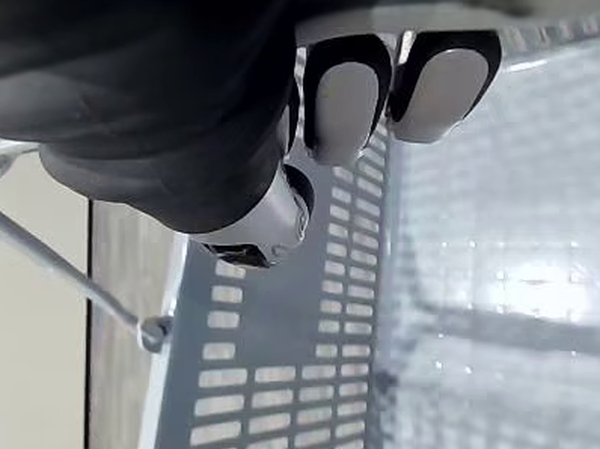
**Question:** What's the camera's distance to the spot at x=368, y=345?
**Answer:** 32.3cm.

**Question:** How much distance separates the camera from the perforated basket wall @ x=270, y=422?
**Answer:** 26.2cm.

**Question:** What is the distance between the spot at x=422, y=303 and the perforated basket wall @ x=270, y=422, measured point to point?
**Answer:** 12.6cm.

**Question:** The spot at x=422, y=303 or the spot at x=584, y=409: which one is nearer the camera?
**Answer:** The spot at x=584, y=409.

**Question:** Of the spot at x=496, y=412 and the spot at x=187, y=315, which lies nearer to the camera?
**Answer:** The spot at x=187, y=315.

